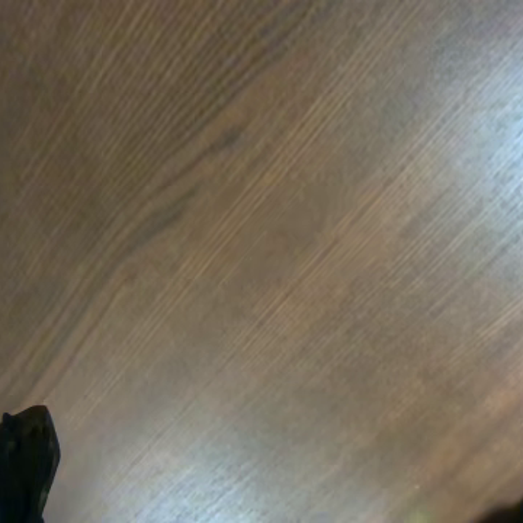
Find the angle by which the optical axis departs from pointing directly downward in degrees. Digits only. 22
